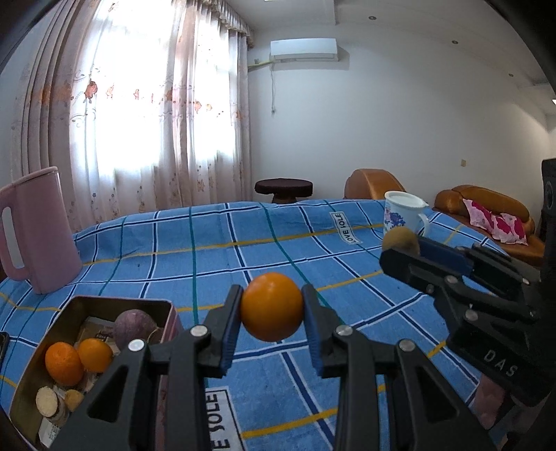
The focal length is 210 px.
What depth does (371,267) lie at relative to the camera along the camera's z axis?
314mm

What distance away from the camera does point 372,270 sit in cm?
30.7

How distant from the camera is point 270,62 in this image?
1.971 metres

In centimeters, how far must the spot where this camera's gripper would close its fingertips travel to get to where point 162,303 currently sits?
11.9

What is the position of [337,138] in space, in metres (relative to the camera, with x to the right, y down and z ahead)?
(0.761, -1.142, 2.189)

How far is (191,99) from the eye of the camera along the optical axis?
4.177ft

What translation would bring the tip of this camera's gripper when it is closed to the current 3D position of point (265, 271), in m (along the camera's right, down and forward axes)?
(-0.010, 0.016, 0.182)

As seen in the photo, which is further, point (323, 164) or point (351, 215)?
point (323, 164)

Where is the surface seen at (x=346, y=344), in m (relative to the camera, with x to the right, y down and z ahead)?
(0.028, 0.040, 0.069)

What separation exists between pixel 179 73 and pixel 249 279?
5.128 feet

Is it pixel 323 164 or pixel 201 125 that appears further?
pixel 323 164

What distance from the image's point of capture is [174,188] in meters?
1.293

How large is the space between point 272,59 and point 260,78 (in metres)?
0.302

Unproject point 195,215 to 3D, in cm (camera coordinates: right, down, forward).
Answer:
(-15.2, -4.4, 40.6)

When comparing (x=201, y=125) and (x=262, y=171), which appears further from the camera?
(x=262, y=171)

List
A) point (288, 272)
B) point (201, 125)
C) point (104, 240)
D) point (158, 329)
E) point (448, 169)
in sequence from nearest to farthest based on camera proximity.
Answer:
point (158, 329) → point (288, 272) → point (104, 240) → point (201, 125) → point (448, 169)

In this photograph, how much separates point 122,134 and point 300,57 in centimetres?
215.3

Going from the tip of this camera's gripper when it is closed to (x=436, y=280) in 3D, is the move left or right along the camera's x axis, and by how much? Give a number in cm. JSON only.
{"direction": "right", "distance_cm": 8.6}

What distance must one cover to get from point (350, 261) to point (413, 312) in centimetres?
14.6

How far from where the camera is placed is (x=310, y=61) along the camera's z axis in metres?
1.864

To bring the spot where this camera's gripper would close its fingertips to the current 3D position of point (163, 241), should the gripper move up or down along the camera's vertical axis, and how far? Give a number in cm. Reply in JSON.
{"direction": "up", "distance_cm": 2.6}

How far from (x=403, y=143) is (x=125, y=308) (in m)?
2.756

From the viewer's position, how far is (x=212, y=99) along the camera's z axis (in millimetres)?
1585

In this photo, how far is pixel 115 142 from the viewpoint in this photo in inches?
32.21

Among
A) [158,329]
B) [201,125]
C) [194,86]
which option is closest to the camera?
[158,329]

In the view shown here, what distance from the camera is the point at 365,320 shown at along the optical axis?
214 millimetres

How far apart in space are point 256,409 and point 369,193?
4.524 feet
